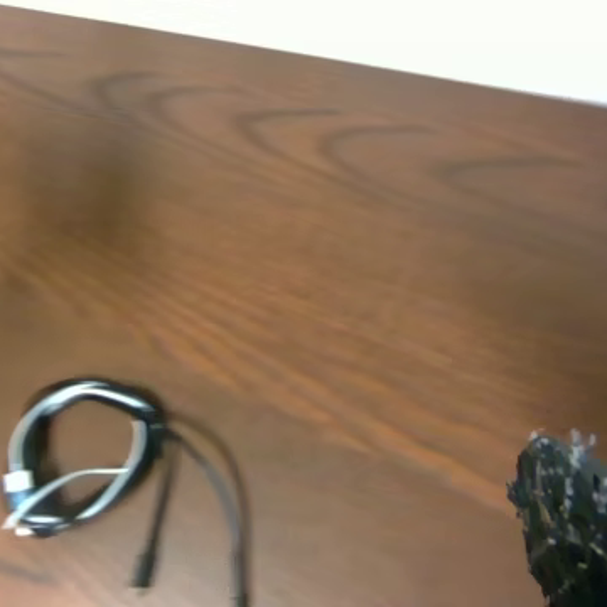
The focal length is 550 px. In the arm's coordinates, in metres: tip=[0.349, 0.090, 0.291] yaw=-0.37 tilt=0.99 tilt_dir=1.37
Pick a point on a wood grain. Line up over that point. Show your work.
Wood grain: at (407, 267)
Where the gripper would land: (350, 590)
Gap right in the image ~ 0.068 m
Gap up in the image ~ 0.224 m
Image right, in the arm's axes = (cos(yaw), sin(yaw)) = (cos(-0.37), sin(-0.37)) = (0.932, -0.362)
Image up, in the arm's axes = (-sin(yaw), cos(yaw)) = (0.362, 0.932)
Move = gap right * image right + gap up * image up = 0.068 * (0.932, -0.362) + 0.224 * (0.362, 0.932) = (0.144, 0.184) m
Goal = tip + move = (0.349, 0.090) + (0.144, 0.184) = (0.493, 0.274) m
Distance to move = sqrt(0.144**2 + 0.184**2) = 0.234 m
Lined up already (within 0.02 m)? 0.234 >= 0.02, so no
